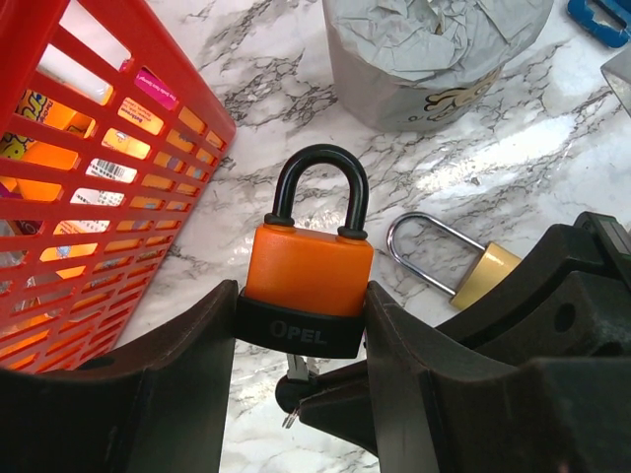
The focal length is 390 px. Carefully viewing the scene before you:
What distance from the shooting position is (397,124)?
10.75 inches

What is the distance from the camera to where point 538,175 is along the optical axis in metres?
0.293

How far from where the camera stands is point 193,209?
33.3 centimetres

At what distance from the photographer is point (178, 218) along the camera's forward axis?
303 mm

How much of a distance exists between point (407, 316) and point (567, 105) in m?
0.276

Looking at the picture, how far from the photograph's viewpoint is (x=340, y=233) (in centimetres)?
13.5

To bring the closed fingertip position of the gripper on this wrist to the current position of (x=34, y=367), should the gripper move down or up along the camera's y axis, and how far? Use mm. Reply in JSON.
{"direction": "down", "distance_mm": 57}

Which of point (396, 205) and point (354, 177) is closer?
point (354, 177)

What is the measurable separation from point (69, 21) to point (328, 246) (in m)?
0.376

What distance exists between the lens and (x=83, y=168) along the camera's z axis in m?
0.167

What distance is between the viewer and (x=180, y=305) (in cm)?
33.6

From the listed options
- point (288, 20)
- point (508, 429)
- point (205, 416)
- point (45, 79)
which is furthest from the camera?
point (288, 20)

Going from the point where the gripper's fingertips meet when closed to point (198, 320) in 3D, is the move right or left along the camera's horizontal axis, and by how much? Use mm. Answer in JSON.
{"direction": "left", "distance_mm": 25}

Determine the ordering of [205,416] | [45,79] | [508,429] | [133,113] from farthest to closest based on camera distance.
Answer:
[133,113]
[45,79]
[205,416]
[508,429]

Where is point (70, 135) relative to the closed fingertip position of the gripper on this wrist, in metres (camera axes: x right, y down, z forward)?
(-0.091, -0.060, 0.001)

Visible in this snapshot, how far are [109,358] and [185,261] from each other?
0.873ft

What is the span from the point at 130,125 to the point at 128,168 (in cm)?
2.6

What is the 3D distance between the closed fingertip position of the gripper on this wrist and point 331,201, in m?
0.175

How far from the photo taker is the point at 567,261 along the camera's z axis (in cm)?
10.6

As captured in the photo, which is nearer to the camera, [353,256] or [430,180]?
[353,256]

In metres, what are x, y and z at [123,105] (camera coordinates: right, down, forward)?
(-0.102, -0.071, 0.202)

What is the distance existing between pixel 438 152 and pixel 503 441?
0.941 feet

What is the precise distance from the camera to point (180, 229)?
33.5 centimetres

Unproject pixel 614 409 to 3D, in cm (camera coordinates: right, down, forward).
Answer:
(2.4, 1.4, 3.1)

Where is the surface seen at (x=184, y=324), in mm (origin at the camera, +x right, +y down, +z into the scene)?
(-35, 22, 100)

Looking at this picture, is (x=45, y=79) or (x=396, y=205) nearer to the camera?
(x=45, y=79)
